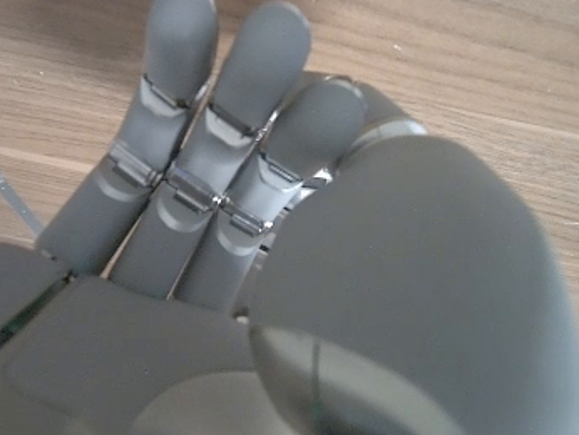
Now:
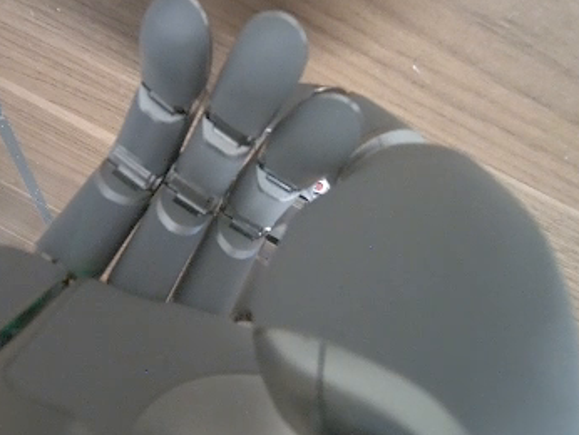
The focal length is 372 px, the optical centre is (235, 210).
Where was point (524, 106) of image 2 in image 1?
[503, 56]
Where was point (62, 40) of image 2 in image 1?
[50, 99]
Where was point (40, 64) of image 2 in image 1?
[32, 125]
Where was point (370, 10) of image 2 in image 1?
[345, 7]
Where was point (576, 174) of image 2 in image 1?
[560, 102]
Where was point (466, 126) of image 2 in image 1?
[452, 85]
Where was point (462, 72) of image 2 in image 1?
[441, 40]
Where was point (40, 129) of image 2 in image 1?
[42, 182]
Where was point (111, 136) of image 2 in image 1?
hidden
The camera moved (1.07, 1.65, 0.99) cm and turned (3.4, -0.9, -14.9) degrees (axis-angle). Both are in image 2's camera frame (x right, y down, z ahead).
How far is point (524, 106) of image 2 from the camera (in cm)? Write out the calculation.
Match in image 1: (503, 56)
Lens distortion: small, but non-square pixels can throw off triangulation
Depth ~ 13.1 cm
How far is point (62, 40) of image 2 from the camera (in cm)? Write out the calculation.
Match in image 1: (50, 99)
Lens distortion: small, but non-square pixels can throw off triangulation
Depth ~ 20.2 cm
